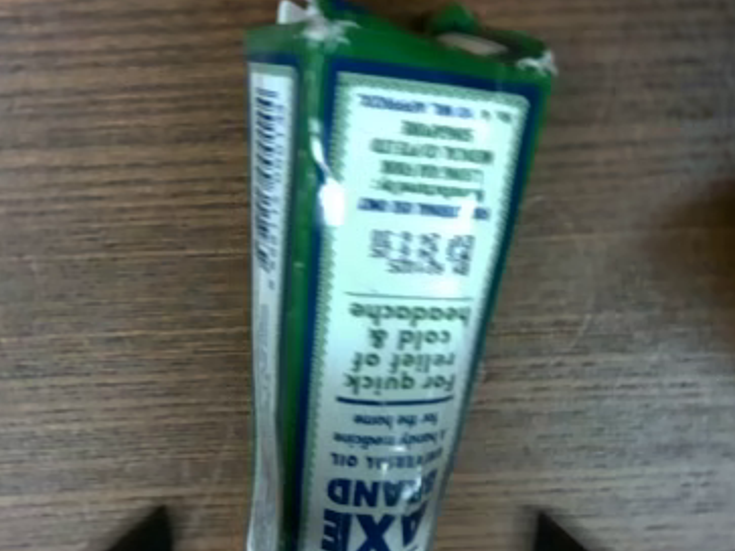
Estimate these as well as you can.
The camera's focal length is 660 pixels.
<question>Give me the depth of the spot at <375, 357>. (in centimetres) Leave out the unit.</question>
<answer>7.0</answer>
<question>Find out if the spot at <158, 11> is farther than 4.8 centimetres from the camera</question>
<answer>yes</answer>
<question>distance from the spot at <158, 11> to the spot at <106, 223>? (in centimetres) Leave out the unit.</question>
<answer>3.4</answer>
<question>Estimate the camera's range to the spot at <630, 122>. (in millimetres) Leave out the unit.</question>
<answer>109</answer>
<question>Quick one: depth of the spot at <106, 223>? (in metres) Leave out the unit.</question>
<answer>0.105</answer>
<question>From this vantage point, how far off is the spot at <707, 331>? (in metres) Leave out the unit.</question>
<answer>0.124</answer>
